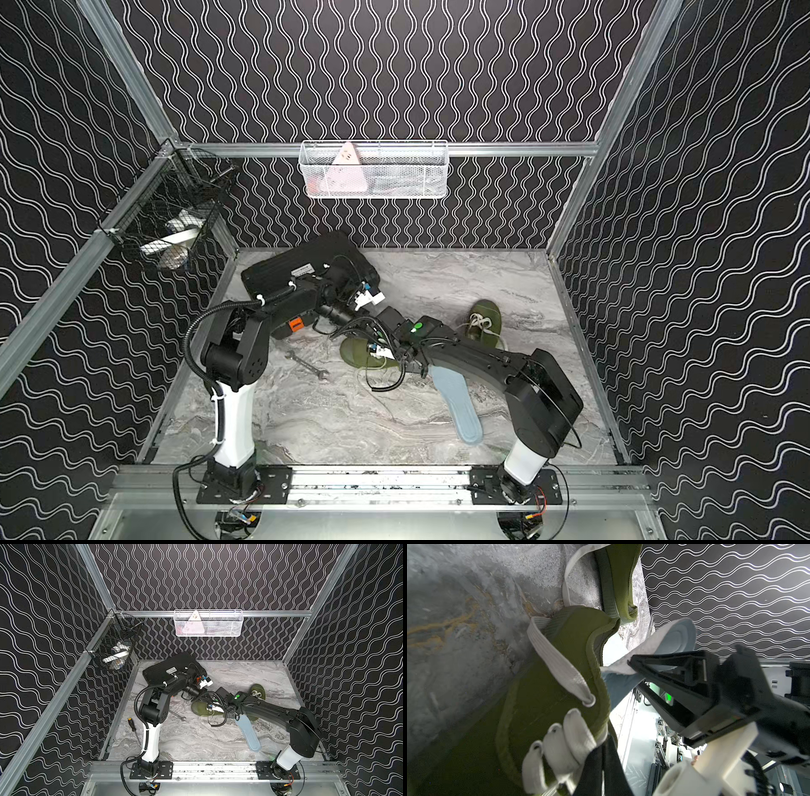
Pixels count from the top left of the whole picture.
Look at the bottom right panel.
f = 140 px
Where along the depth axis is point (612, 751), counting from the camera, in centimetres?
8.0
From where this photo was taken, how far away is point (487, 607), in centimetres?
11.4
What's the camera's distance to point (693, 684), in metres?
0.158
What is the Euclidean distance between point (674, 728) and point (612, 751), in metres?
0.142
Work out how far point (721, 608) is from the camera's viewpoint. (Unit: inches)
21.6
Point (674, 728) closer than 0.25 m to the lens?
Yes
